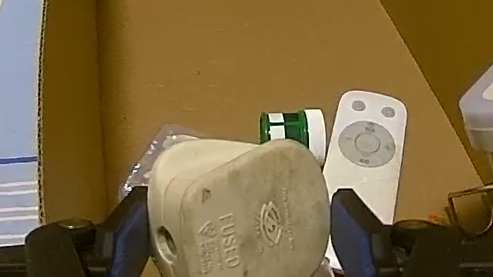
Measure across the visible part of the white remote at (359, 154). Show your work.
Real size ≈ 4.1 cm
Opposite edges: (327, 151), (401, 160)
Apparent size = √((401 - 327)² + (160 - 151)²) = 75 px
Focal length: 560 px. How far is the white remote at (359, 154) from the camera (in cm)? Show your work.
Distance = focal length · real size / apparent size = 560 · 4.1 / 75 = 30.6 cm
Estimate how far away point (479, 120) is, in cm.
15.7
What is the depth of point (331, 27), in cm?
39.0
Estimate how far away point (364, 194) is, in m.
0.281
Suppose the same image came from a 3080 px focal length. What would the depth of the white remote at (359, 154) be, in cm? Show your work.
Distance = focal length · real size / apparent size = 3080 · 4.1 / 75 = 168.4 cm
